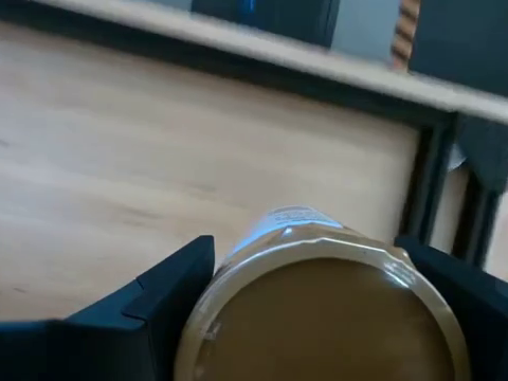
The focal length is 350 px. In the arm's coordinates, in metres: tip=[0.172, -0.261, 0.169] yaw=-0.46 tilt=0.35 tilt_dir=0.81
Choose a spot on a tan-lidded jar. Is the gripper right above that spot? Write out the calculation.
Tan-lidded jar: pixel (325, 307)
Going straight down, the gripper lands at: (306, 251)
Gap right in the picture ≈ -0.005 m (as if seen from straight overhead; perspective puts the point's pixel right of the landing spot)
Gap up in the picture ≈ -0.004 m
Picture right, in the arm's axes = (cos(yaw), sin(yaw)) = (cos(-0.46), sin(-0.46)) = (0.896, -0.444)
Picture up, in the arm's axes = (-sin(yaw), cos(yaw)) = (0.444, 0.896)
Move = gap right · picture right + gap up · picture up = -0.005 · (0.896, -0.444) + (-0.004) · (0.444, 0.896) = (-0.006, -0.001) m
New position = tip + move = (0.172, -0.261) + (-0.006, -0.001) = (0.166, -0.262) m
Length of the move = √((-0.006)² + (-0.001)²) = 0.006 m
Lined up (within 0.02 m)? 0.006 < 0.02, so yes
